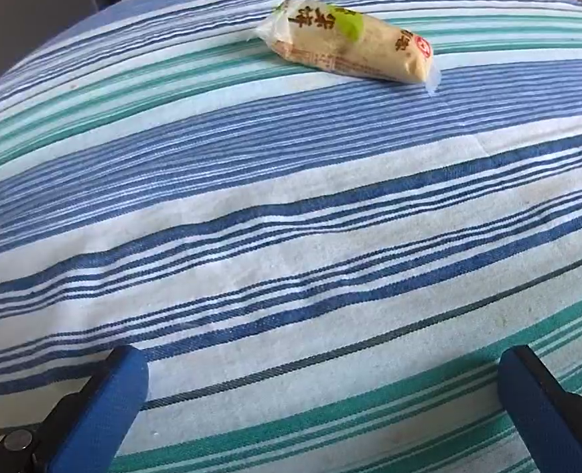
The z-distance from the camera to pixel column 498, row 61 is 190 mm.
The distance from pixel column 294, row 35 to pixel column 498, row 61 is 112 mm.
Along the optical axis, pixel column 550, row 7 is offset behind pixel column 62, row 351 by 136 mm.
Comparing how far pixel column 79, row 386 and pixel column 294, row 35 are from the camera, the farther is pixel column 294, row 35.
